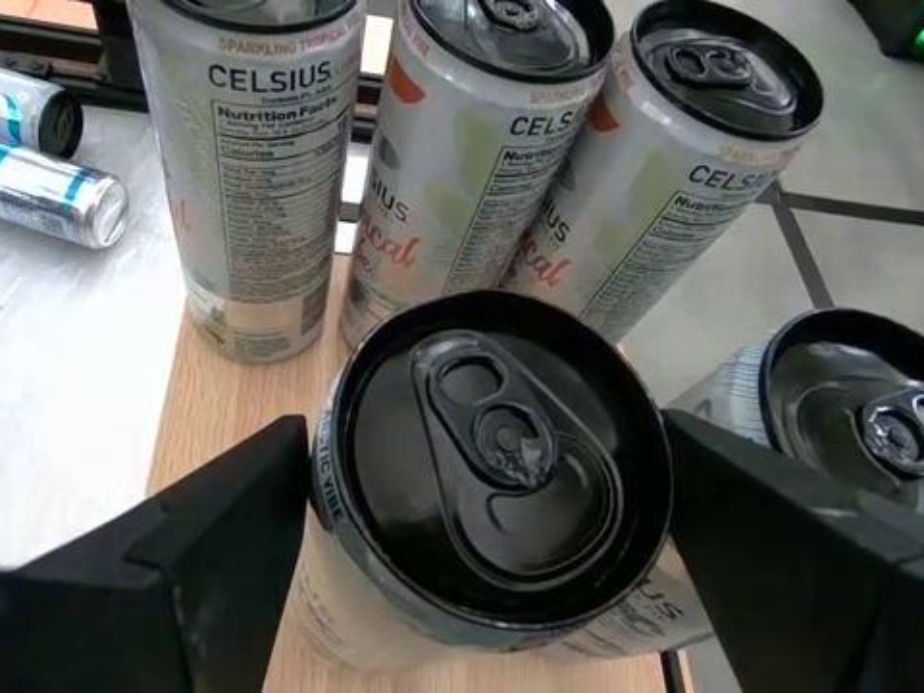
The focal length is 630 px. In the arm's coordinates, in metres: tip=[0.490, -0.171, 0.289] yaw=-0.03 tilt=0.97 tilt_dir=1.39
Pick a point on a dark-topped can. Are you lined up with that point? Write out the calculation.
Dark-topped can: at (493, 441)
Spot straight below the gripper: (476, 450)
Offset right in the image ≈ -0.001 m
Offset up in the image ≈ -0.003 m
Image right, in the arm's axes = (cos(yaw), sin(yaw)) = (cos(-0.03), sin(-0.03)) = (1.000, -0.030)
Image up, in the arm's axes = (-sin(yaw), cos(yaw)) = (0.030, 1.000)
Move = offset right × image right + offset up × image up = -0.001 × (1.000, -0.030) + (-0.003) × (0.030, 1.000) = (-0.001, -0.003) m
Goal = tip + move = (0.490, -0.171) + (-0.001, -0.003) = (0.489, -0.174) m
Length of the move = √((-0.001)² + (-0.003)²) = 0.003 m
Lined up (within 0.02 m)? 0.003 < 0.02, so yes
